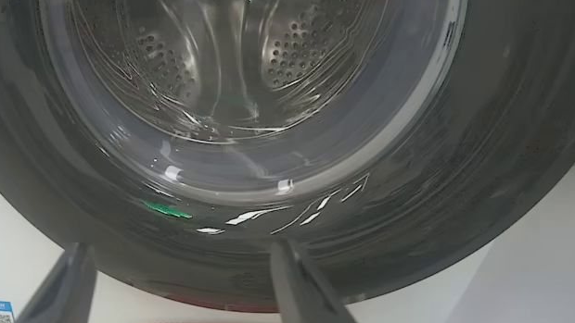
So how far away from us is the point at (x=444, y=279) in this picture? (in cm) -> 54.7
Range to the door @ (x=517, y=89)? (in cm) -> 38.4
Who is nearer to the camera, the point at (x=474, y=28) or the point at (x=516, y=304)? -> point at (x=474, y=28)
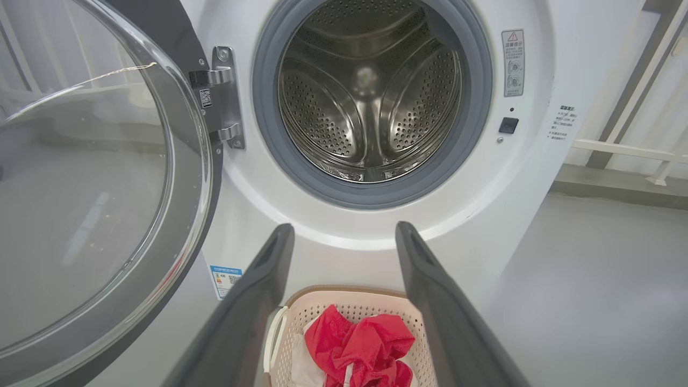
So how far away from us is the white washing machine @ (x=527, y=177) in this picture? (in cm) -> 41.3
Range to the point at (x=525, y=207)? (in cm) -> 43.9
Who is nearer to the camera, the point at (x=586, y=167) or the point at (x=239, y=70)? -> point at (x=239, y=70)
